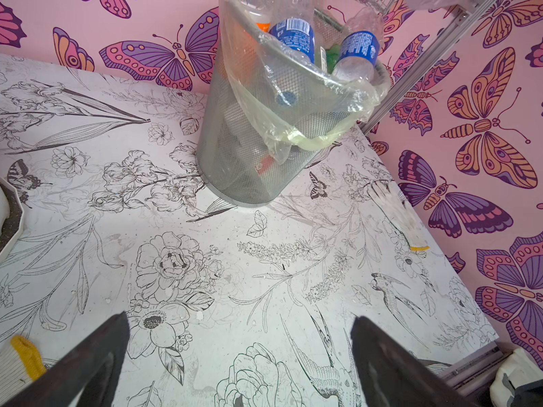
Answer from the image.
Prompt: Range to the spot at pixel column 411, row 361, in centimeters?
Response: 7.7

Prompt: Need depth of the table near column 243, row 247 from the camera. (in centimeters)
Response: 42.9

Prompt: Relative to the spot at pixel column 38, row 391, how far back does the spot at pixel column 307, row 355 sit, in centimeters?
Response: 33.6

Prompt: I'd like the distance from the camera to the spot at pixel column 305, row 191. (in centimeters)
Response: 59.4

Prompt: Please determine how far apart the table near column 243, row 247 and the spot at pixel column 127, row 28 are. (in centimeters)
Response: 50.7

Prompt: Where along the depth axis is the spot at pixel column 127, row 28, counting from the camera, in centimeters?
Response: 45.3

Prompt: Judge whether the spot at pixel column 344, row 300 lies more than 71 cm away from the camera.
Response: nope

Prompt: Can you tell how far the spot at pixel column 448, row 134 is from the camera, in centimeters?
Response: 75.6

